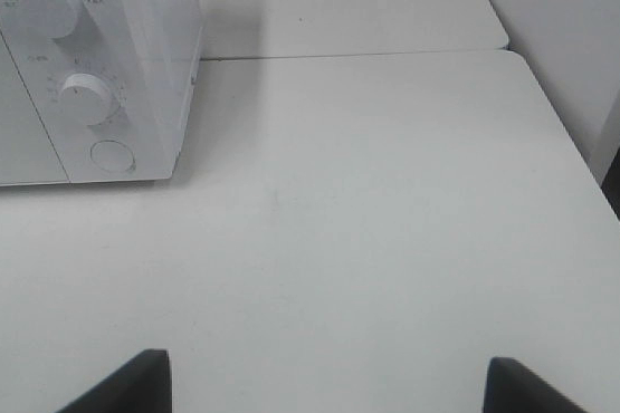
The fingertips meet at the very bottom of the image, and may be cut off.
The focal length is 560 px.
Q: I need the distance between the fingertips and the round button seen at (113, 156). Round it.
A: About 43 cm
